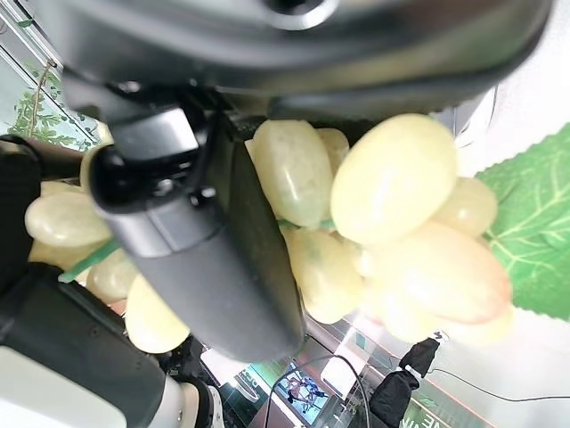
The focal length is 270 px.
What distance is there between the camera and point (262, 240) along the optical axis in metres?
0.072

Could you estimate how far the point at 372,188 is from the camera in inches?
2.43

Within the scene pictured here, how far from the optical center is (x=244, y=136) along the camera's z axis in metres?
0.074

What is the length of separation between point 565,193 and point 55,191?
15.8cm

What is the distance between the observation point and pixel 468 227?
0.079 m

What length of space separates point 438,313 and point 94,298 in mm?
116

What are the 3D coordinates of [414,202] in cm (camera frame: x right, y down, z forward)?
(3.0, -0.4, 6.2)

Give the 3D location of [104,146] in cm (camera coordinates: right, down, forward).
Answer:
(-4.0, -1.7, 6.0)

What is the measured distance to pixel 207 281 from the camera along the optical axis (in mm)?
63

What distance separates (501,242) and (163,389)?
0.538ft

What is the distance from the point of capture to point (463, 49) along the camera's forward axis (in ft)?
0.150

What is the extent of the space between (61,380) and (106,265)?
0.130 ft

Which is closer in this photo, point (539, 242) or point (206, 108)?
point (206, 108)

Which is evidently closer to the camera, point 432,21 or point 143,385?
point 432,21

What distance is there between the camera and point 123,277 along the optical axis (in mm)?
101

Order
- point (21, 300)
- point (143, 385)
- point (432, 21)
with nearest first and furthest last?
1. point (432, 21)
2. point (21, 300)
3. point (143, 385)

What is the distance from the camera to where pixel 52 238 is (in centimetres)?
8.3
